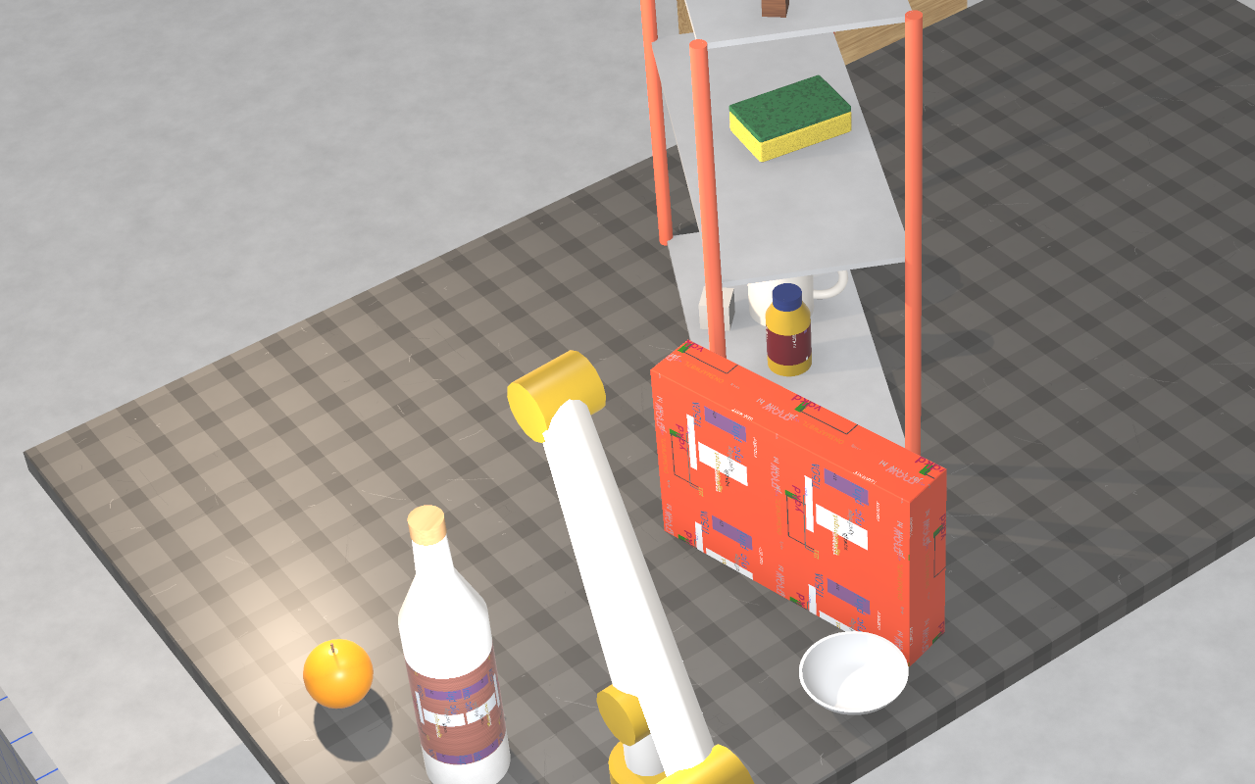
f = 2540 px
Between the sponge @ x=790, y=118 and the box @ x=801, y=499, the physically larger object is the box.
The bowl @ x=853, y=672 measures 0.10m across.
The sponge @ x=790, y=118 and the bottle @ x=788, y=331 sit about 0.23m from each other.
